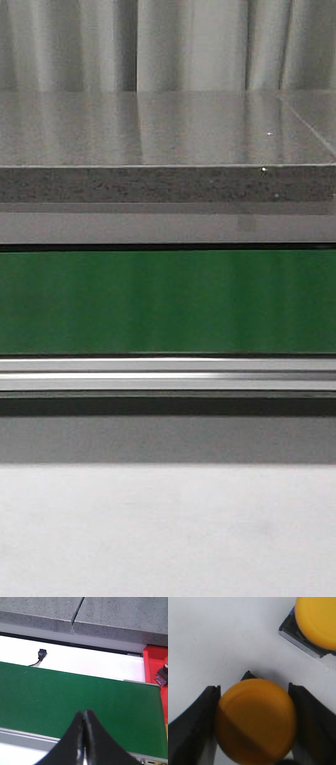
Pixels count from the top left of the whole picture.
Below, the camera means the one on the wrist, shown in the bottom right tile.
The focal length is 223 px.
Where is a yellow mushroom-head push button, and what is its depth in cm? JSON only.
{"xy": [255, 728], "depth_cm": 9.7}
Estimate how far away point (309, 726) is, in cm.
9.0
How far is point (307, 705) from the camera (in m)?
0.098
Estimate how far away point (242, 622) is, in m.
0.179
